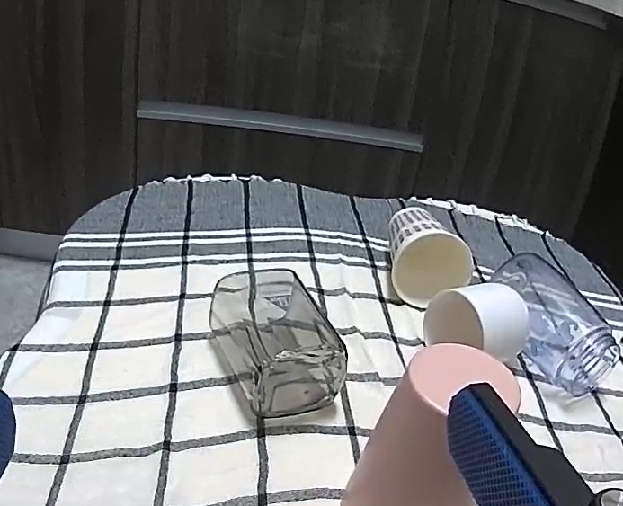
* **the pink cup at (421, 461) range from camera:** 23.9 centimeters
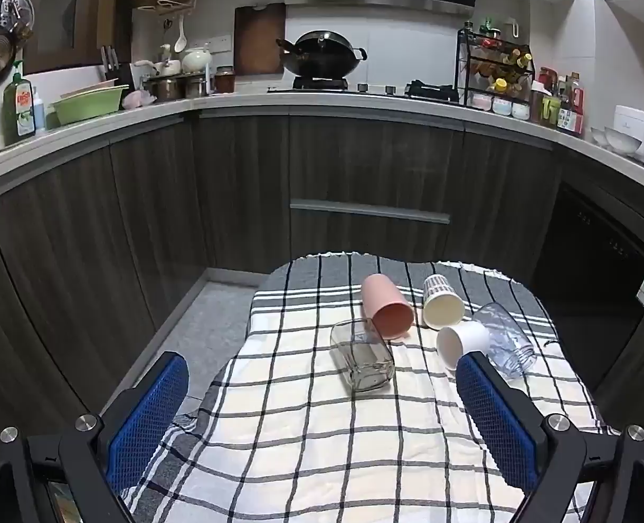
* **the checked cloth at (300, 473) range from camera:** 31.1 centimeters
